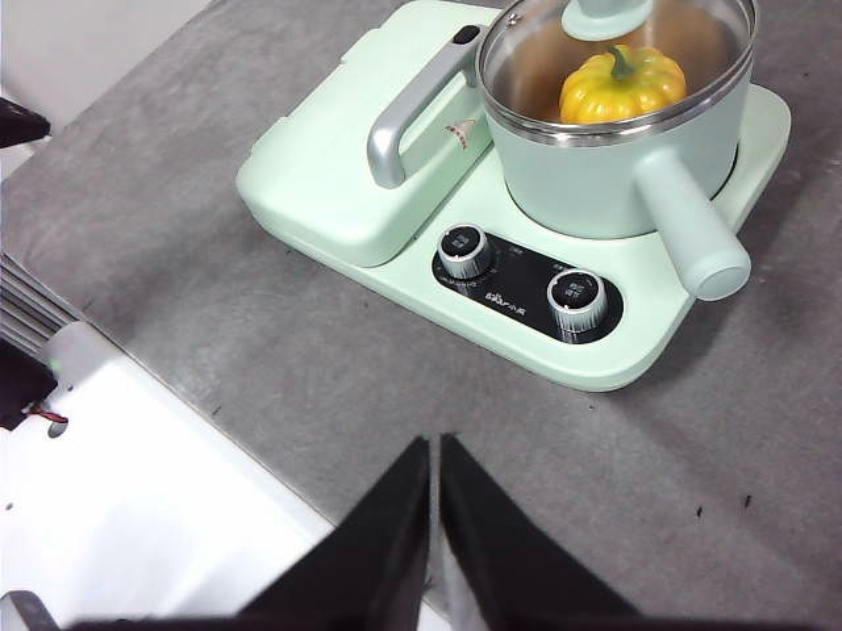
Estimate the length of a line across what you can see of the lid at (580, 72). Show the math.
Physical size ≈ 14.7 cm
Opposite edges: (478, 72), (743, 72)
Size in the image = 743 - 478 = 265 px
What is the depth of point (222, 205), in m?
0.61
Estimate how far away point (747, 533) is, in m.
0.32
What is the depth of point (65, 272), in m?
0.62
